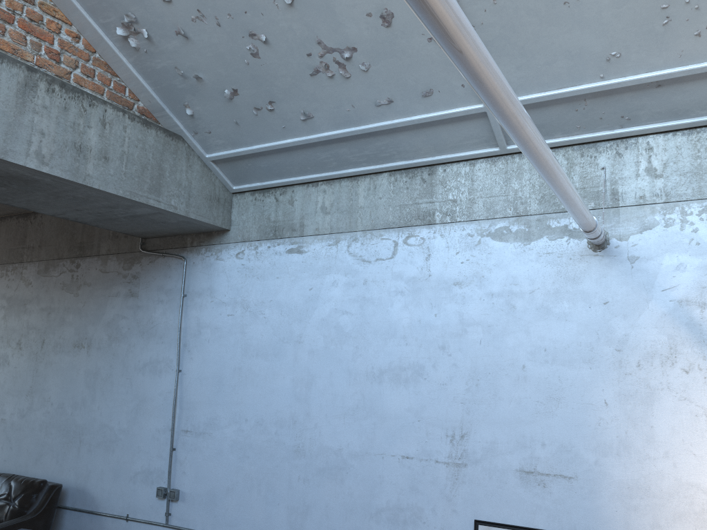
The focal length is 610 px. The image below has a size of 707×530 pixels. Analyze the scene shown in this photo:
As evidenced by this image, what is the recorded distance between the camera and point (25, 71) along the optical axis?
3935 millimetres

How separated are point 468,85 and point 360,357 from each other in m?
2.17

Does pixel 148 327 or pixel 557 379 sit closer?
pixel 557 379

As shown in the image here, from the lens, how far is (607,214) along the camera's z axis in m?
4.06

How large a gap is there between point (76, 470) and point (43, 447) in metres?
0.58

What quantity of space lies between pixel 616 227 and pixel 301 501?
10.2 ft

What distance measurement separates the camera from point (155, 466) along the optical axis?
5.62 m

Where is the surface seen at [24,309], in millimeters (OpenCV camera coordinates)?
(-3712, 502, 6909)

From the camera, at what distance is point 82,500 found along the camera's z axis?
19.7ft

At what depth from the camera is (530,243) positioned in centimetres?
428

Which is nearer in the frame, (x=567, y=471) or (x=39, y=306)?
(x=567, y=471)

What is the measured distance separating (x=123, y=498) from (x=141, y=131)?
341 cm

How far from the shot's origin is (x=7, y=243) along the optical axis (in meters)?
7.27

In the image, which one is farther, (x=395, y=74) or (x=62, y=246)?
(x=62, y=246)

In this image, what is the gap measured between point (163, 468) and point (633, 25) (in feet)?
16.6

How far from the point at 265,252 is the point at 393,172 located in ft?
4.46

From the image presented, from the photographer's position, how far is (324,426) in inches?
190

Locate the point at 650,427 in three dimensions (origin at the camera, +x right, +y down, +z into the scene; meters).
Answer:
(1.82, 1.00, 3.75)

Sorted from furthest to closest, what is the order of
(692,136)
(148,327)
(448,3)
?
1. (148,327)
2. (692,136)
3. (448,3)

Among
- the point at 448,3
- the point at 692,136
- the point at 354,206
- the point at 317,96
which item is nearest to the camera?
the point at 448,3

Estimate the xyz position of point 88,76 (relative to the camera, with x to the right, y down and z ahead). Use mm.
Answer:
(-1939, -1379, 4472)

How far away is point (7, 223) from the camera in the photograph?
24.0 feet

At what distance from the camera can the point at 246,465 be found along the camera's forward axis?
5137mm
